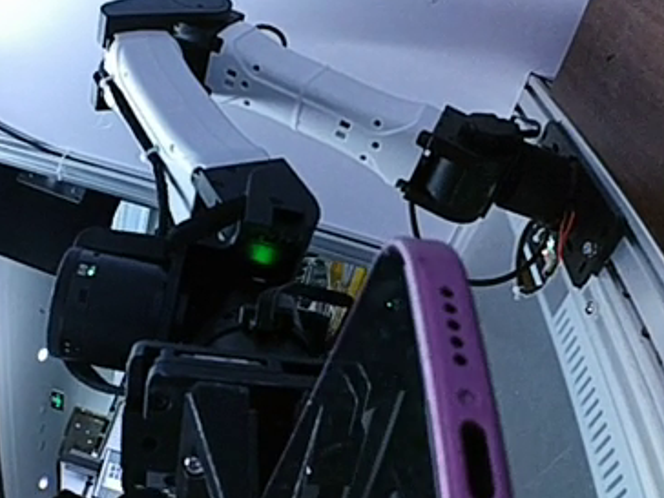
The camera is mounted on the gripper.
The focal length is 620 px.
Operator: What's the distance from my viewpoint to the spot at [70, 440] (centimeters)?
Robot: About 427.2 centimeters from the camera.
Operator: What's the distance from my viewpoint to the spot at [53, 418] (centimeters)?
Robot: About 420.5 centimeters from the camera.
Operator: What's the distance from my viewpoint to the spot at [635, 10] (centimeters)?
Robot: About 48.3 centimeters from the camera.
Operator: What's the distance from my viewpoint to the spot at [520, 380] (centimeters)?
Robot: About 52.7 centimeters from the camera.
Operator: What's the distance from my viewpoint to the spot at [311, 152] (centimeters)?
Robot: About 75.7 centimeters from the camera.
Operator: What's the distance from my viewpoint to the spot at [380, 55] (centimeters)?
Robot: About 68.8 centimeters from the camera.
